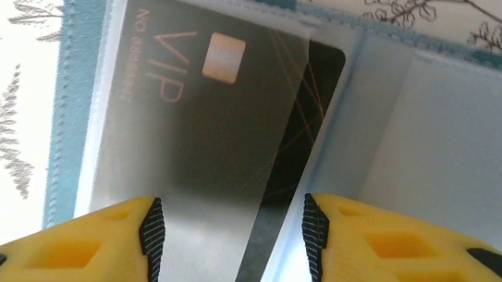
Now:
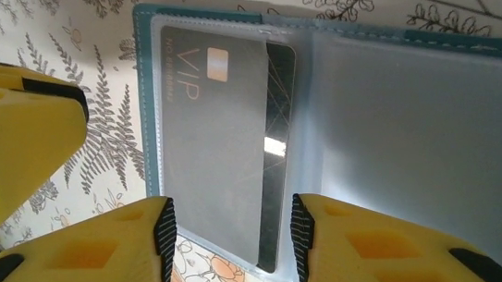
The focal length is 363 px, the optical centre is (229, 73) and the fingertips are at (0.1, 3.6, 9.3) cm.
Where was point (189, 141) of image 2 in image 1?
[148, 159]
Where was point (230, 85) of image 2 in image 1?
[238, 88]
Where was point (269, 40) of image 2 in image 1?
[314, 37]
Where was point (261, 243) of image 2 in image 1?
[237, 280]
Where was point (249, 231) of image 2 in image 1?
[221, 270]
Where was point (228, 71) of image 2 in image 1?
[240, 70]
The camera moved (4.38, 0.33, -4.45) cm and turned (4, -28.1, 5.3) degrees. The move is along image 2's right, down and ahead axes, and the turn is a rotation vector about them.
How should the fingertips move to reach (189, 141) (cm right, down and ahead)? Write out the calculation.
Same point in image 1: (148, 159)
Lens distortion: small
With the camera's turn undone = (148, 159) rotated by (-4, 28.1, -5.3) degrees = (340, 187)
Disparity in x = 340 − 189 = 151 px
Pixels from centre = 340 − 229 = 111 px
Depth = (focal length × move right − pixels from centre × move ahead) ÷ disparity = (363 × 4.38 − 111 × (-4.45)) ÷ 151 = (1589.94 − (-493.95)) ÷ 151 = 2083.89 ÷ 151 = 13.8 cm
Right of the camera = (x − centre x) × depth ÷ focal length = (189 − 229) × 13.8 ÷ 363 = -1.5 cm
Down from the camera = (y − centre y) × depth ÷ focal length = (141 − 73) × 13.8 ÷ 363 = 2.6 cm
Offset = (right, down, depth) − fingertips = (-1.5, 2.6, 13.8) − (0.1, 3.6, 9.3) = (-1.6, -1.0, 4.5) cm
Between the fingers? no
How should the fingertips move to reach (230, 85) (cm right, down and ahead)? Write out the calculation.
Same point in image 1: (238, 88)
Lens distortion: small
With the camera's turn undone = (238, 88) rotated by (-4, 28.1, -5.3) degrees = (438, 108)
Disparity in x = 438 − 230 = 208 px
Pixels from centre = 438 − 229 = 209 px
Depth = (focal length × move right − pixels from centre × move ahead) ÷ disparity = (363 × 4.38 − 209 × (-4.45)) ÷ 208 = (1589.94 − (-930.05)) ÷ 208 = 2519.99 ÷ 208 = 12.1 cm
Right of the camera = (x − centre x) × depth ÷ focal length = (230 − 229) × 12.1 ÷ 363 = 0.0 cm
Down from the camera = (y − centre y) × depth ÷ focal length = (85 − 73) × 12.1 ÷ 363 = 0.4 cm
Offset = (right, down, depth) − fingertips = (0.0, 0.4, 12.1) − (0.1, 3.6, 9.3) = (-0.1, -3.2, 2.8) cm
Between the fingers? no
